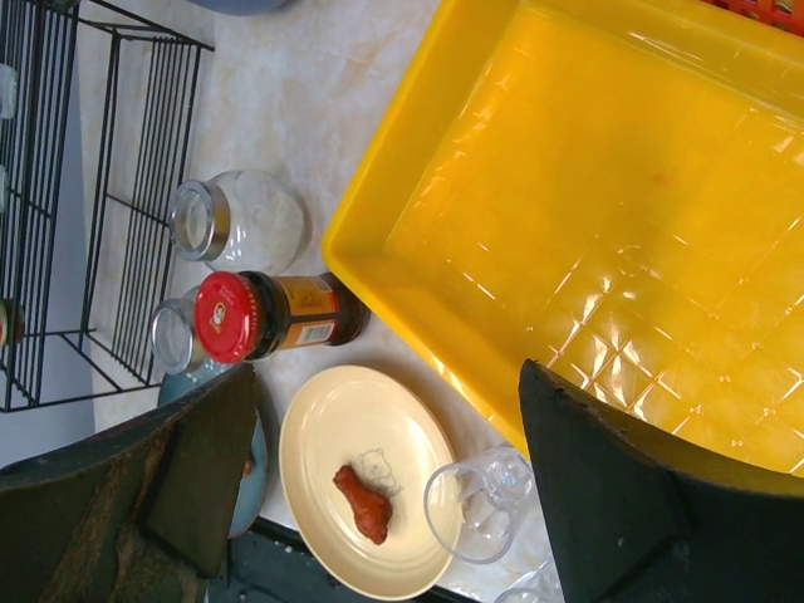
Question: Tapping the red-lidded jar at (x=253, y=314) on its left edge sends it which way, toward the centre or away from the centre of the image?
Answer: Toward the centre

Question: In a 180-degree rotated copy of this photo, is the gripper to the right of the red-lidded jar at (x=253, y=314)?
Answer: No

